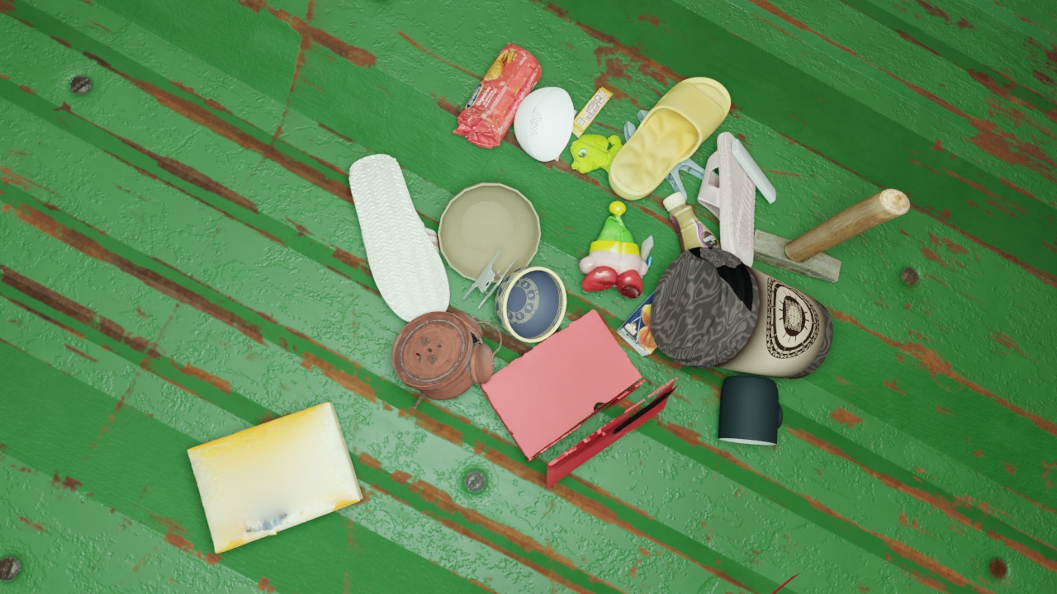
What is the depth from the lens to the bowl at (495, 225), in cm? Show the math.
Opposite edges: (436, 232), (540, 232)
Actual span across the line of sight: about 15.6 cm
Span in pixels = 540 - 436 = 104 px
Focal length: about 760 px
Distance from the camera = focal length * actual span / span in pixels = 760 * 15.6 / 104 = 114.0 cm
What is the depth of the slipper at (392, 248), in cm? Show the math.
Opposite edges: (369, 155), (422, 314)
Actual span across the line of sight: about 25.1 cm
Span in pixels = sqrt((422 - 369)^2 + (314 - 155)^2) = 168 px
Distance from the camera = focal length * actual span / span in pixels = 760 * 25.1 / 168 = 113.5 cm
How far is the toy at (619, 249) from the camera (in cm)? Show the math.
Opposite edges: (620, 200), (620, 294)
Actual span across the line of sight: about 14.3 cm
Span in pixels = 294 - 200 = 94 px
Distance from the camera = focal length * actual span / span in pixels = 760 * 14.3 / 94 = 115.6 cm
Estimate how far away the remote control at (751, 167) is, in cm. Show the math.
Opposite edges: (732, 140), (774, 201)
Actual span across the line of sight: about 12.0 cm
Span in pixels = sqrt((774 - 732)^2 + (201 - 140)^2) = 74 px
Distance from the camera = focal length * actual span / span in pixels = 760 * 12.0 / 74 = 123.2 cm
